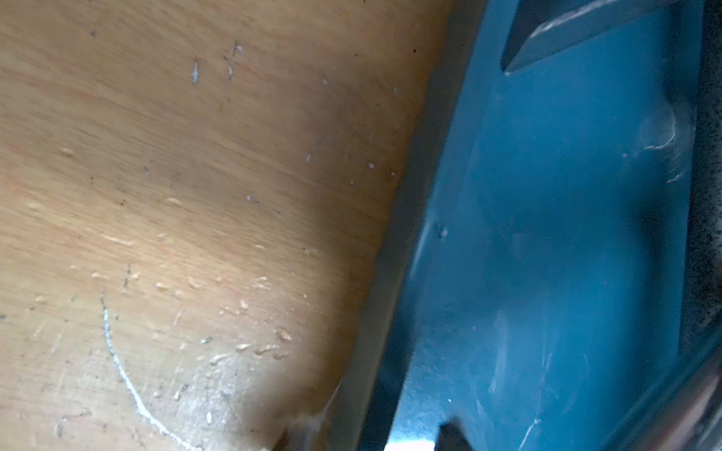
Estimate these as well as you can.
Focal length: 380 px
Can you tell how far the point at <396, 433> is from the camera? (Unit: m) In camera coordinates, the point at <396, 433> has a depth of 0.179 m.
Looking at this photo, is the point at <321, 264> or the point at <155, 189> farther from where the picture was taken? Measured from the camera, the farther of the point at <321, 264> and the point at <155, 189> is the point at <321, 264>.
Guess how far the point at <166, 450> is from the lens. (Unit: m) Along the camera's viewing axis, the point at <166, 450> is 0.153 m out.
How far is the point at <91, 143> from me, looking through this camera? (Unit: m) The z-distance from the camera to the point at <91, 143> is 0.131 m.
